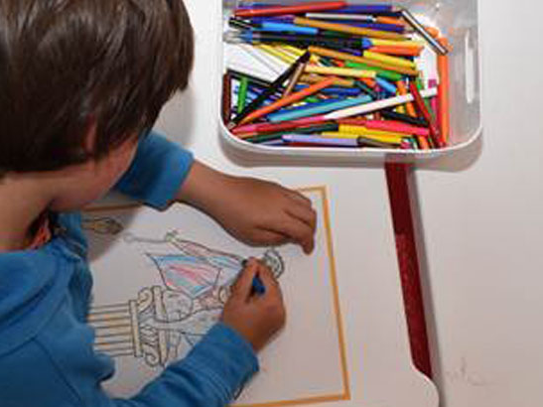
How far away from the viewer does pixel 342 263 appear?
736 millimetres

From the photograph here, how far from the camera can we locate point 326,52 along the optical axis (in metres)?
0.77

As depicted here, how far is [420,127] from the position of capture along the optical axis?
2.50ft

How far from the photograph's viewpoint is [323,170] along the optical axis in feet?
2.48

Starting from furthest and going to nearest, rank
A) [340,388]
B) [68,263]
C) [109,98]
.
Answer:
[340,388], [68,263], [109,98]

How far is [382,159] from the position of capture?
740mm

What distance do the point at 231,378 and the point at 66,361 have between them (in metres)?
0.17

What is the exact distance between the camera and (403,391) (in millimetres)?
707

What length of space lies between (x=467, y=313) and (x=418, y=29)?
0.27m

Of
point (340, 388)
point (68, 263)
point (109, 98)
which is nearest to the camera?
point (109, 98)

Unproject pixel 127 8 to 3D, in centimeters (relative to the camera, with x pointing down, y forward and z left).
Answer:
(-11, 47, 8)

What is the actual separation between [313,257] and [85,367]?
253mm

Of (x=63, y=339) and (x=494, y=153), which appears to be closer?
(x=63, y=339)

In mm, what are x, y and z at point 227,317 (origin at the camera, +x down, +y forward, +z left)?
(97, 686, 37)

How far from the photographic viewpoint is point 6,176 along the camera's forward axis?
0.52 metres

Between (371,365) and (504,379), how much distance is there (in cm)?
12

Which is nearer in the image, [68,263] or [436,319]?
[68,263]

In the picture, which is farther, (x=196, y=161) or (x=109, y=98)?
(x=196, y=161)

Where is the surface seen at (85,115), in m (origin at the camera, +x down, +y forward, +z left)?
(-0.05, 0.48, 0.11)

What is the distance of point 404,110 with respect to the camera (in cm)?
77

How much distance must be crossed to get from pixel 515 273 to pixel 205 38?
14.2 inches

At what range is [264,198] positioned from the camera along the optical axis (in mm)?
719

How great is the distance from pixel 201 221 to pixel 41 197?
21 centimetres
